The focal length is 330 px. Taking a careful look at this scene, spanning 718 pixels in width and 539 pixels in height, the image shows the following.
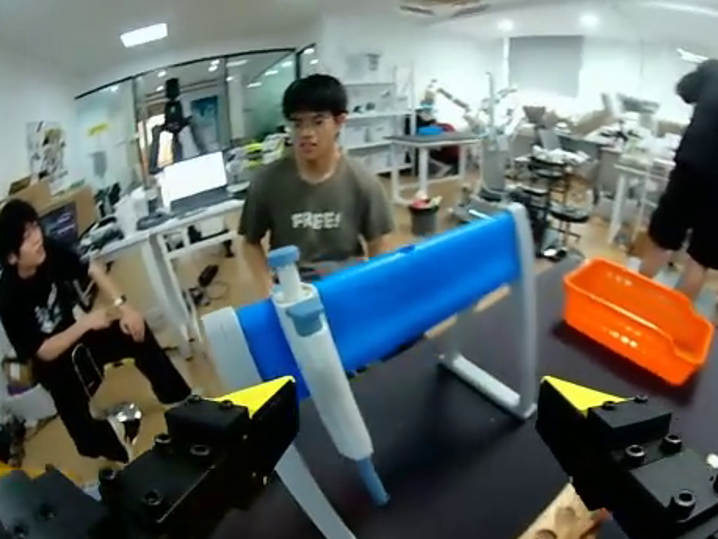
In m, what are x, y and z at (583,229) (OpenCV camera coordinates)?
(2.149, -0.382, 2.663)

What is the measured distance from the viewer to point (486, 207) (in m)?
2.588

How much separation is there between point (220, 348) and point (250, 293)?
2.208 m

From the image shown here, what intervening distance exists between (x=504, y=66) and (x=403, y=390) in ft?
22.401

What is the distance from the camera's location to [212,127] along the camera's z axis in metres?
4.865

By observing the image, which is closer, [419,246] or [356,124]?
[419,246]

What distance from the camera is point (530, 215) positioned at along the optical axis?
247.1 cm

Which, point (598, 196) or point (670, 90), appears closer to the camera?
point (598, 196)

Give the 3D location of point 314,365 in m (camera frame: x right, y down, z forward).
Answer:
(-0.026, 0.053, 0.179)

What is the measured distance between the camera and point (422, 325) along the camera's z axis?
0.827 feet

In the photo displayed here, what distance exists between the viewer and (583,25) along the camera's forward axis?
2.943 metres

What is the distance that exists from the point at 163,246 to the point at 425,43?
500.1 centimetres

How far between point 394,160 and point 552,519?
3.650 metres

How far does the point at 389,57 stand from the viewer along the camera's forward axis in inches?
168.41

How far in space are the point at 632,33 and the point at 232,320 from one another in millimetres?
5458

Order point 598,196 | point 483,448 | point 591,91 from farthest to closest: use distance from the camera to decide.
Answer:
point 591,91 → point 598,196 → point 483,448

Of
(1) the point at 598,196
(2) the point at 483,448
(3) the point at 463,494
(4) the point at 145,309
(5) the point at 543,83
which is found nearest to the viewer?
(3) the point at 463,494

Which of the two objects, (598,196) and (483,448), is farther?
(598,196)

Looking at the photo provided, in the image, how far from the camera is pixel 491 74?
8.172ft

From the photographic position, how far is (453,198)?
366.5 cm

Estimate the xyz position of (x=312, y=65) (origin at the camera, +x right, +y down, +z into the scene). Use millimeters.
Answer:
(-860, -3211, 4548)

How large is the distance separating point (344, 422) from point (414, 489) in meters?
0.209

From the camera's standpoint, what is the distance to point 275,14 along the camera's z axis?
3473 mm
